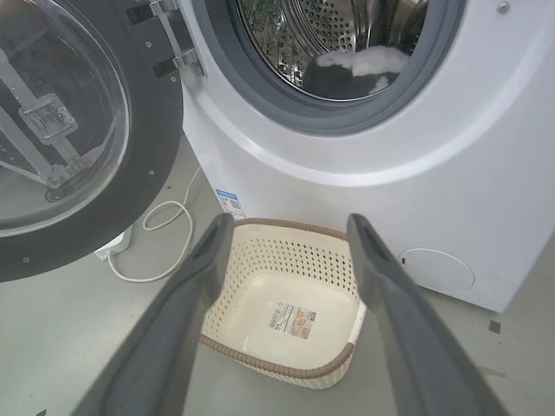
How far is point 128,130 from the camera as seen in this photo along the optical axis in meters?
0.395

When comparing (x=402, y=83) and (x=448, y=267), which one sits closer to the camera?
(x=402, y=83)

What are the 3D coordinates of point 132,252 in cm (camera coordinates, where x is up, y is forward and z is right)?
(-12.9, 81.6, -42.0)

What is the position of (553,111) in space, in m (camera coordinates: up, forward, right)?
(0.085, 0.234, 0.243)

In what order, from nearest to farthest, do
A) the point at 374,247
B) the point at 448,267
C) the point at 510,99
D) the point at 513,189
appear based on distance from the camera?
the point at 374,247
the point at 510,99
the point at 513,189
the point at 448,267

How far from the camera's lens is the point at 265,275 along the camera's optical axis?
627 millimetres

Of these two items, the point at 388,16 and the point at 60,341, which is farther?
the point at 60,341

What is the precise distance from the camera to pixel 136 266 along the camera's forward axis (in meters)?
0.771

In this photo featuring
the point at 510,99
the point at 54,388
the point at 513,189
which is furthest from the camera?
the point at 54,388

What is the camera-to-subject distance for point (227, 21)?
1.377 feet

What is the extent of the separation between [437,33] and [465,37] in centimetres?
2.5

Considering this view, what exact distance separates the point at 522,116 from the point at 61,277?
1.065 meters

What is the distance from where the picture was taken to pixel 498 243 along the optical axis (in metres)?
0.356

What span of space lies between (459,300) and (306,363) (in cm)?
29.7

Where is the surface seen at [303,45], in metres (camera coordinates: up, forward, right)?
(0.328, 0.563, 0.051)

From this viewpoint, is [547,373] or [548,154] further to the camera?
[547,373]

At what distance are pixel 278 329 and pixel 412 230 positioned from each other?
1.003ft

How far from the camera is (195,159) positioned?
113.0 cm

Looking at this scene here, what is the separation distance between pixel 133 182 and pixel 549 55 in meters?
0.505

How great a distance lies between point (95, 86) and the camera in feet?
1.185

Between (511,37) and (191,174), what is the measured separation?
0.978 m

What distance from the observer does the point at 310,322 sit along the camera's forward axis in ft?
1.755

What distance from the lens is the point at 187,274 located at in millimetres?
81
